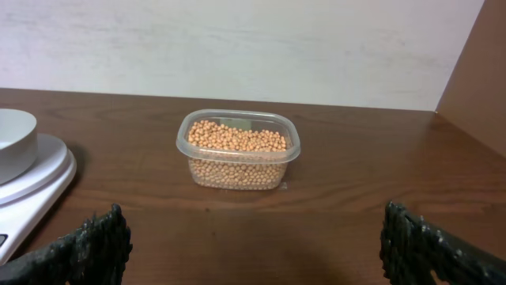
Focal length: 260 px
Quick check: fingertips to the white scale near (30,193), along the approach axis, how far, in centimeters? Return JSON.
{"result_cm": 15.5}
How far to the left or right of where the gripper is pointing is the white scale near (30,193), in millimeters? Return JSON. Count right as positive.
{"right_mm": -241}
